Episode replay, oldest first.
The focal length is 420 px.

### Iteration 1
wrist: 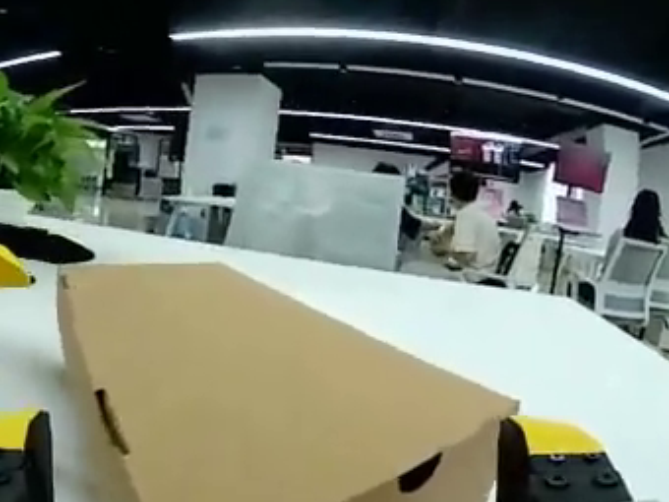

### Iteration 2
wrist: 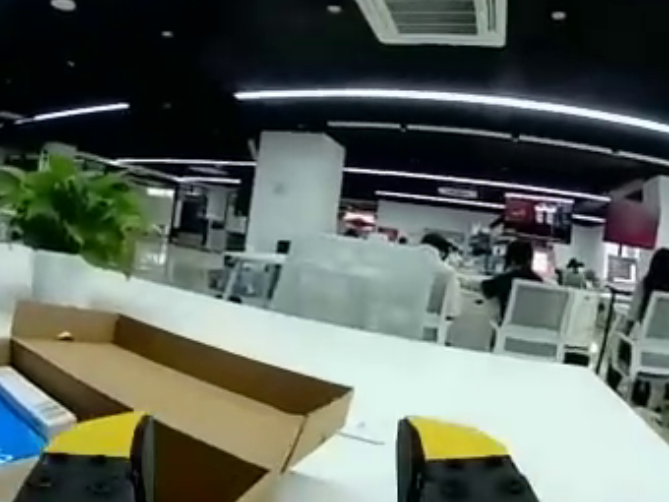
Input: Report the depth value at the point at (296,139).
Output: 491.3 centimetres.
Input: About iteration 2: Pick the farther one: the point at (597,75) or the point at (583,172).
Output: The point at (583,172).
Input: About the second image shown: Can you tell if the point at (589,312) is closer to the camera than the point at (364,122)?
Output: Yes.
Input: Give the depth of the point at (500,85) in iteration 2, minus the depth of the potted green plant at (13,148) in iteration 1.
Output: 271.1 centimetres.
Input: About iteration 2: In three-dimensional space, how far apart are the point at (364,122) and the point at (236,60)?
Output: 186.3 centimetres.
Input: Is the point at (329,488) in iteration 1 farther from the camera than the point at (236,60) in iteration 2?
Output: No.
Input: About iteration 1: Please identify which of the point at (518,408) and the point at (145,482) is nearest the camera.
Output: The point at (145,482).
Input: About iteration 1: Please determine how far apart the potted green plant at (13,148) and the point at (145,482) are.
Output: 66.9 centimetres.
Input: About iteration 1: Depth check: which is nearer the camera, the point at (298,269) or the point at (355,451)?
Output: The point at (355,451).
